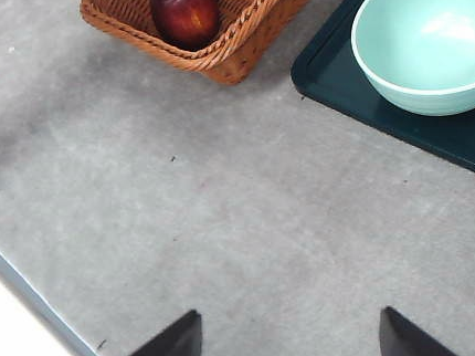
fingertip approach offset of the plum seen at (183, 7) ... 35.3 centimetres
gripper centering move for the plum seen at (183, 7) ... Left 8.9 centimetres; up 7.5 centimetres
